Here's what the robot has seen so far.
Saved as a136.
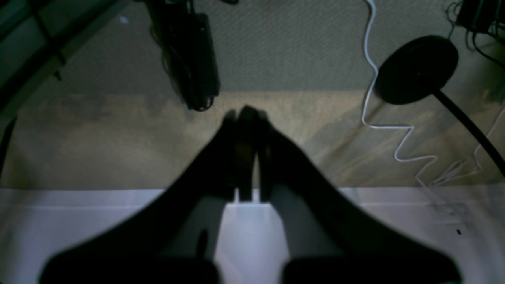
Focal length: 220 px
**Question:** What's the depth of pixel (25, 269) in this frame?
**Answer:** About 103.3 centimeters.

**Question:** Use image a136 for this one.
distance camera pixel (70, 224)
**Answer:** About 115.8 centimeters.

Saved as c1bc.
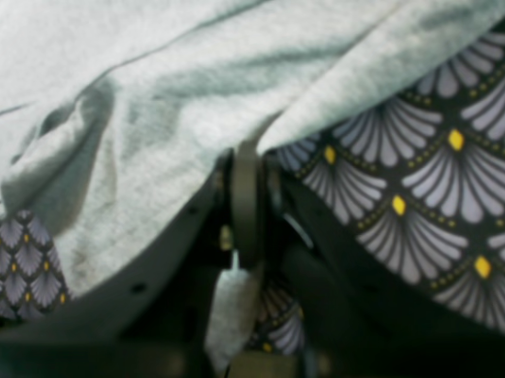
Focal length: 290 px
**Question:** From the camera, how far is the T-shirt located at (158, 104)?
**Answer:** About 13.8 centimeters.

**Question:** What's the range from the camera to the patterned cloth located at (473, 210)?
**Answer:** About 8.4 centimeters.

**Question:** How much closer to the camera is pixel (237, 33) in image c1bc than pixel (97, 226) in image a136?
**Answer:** 104.3 centimeters.

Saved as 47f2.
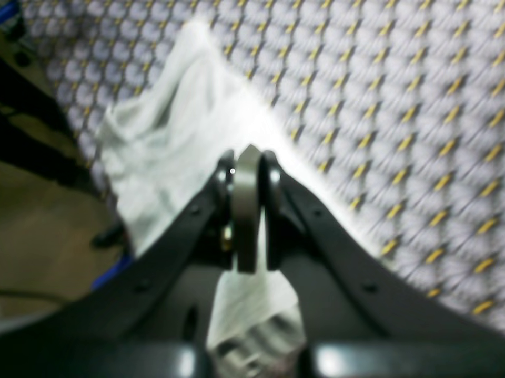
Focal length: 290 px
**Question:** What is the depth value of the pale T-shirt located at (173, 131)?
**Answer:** About 25.9 centimeters.

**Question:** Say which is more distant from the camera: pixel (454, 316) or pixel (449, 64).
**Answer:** Pixel (449, 64).

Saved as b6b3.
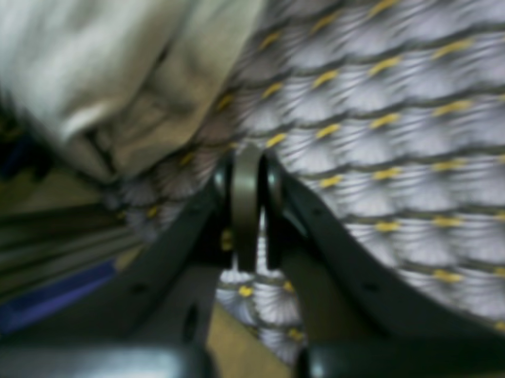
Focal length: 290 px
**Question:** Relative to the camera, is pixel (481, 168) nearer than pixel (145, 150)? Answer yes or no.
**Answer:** Yes.

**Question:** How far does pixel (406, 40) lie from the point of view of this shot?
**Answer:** About 14.2 centimeters.

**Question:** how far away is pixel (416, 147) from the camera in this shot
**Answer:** About 14.7 centimeters.

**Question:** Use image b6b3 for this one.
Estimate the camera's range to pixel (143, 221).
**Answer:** About 19.1 centimeters.

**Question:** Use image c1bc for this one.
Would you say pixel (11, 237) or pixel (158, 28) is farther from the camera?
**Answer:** Pixel (11, 237).

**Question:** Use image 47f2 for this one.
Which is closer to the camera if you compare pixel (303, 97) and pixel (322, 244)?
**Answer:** Pixel (322, 244).

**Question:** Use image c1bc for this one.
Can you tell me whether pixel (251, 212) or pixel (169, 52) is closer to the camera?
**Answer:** Pixel (251, 212).

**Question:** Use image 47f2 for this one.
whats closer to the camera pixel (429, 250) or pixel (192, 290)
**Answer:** Pixel (192, 290).

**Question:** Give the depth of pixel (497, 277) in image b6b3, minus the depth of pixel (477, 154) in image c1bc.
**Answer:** 6.0 centimeters.

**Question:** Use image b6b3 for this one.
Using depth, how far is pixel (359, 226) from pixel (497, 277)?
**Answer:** About 7.3 centimeters.

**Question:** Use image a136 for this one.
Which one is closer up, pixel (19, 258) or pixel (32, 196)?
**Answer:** Pixel (19, 258).

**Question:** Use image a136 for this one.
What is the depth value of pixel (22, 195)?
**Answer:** About 123.2 centimeters.

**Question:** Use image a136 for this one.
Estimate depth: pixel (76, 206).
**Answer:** About 121.3 centimeters.

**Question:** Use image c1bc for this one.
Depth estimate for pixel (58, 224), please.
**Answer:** About 17.7 centimeters.

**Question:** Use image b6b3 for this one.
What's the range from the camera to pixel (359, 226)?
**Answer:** About 15.8 centimeters.

